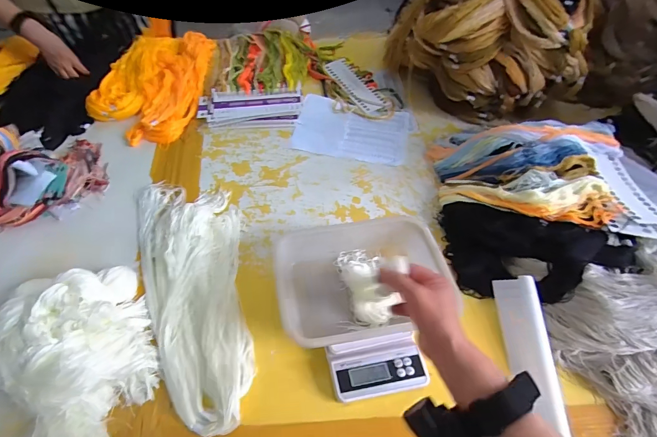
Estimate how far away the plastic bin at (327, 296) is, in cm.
60.4
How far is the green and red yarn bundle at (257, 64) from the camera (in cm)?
109.6
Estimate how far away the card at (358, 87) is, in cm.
102.6
